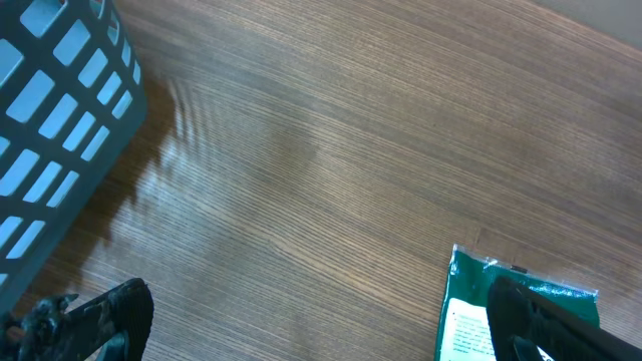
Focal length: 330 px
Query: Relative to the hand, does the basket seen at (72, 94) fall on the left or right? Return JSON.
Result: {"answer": "left"}
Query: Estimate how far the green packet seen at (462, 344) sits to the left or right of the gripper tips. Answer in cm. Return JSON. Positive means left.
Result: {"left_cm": -11.3}
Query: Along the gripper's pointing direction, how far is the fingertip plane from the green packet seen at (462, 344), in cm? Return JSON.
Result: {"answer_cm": 10.3}
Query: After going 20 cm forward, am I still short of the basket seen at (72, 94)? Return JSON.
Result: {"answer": false}
